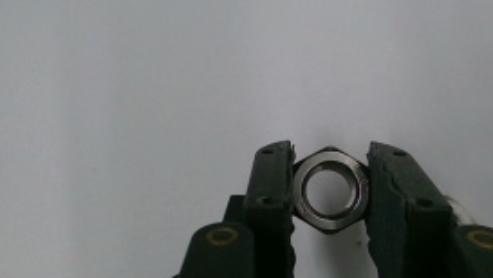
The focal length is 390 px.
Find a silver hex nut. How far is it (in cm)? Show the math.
Position in the image: (331, 157)
Edges: (330, 148), (330, 233)
Span in pixels = 233 - 148 = 85 px
Actual span: about 2.0 cm
Depth = focal length * actual span / span in pixels = 390 * 2.0 / 85 = 9.2 cm
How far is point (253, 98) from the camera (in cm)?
14.1
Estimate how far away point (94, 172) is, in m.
0.144
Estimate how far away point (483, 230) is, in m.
0.070
